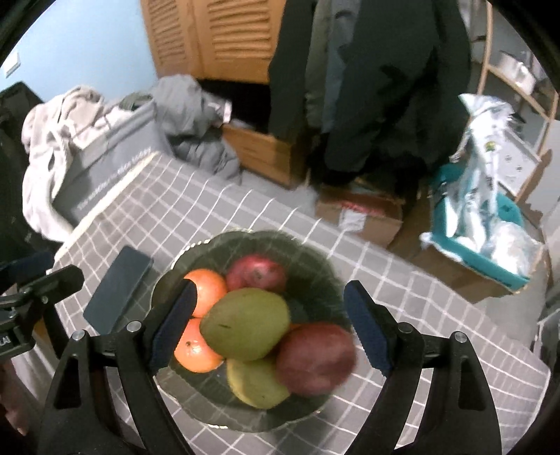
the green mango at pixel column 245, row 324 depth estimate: 0.16 m
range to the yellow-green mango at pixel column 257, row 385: 0.16 m
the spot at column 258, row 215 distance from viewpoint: 0.33 m
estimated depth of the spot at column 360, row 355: 0.20 m
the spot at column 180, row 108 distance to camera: 0.58 m
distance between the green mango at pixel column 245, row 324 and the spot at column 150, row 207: 0.32 m
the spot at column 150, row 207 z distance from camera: 0.37 m
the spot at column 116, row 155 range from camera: 0.38 m
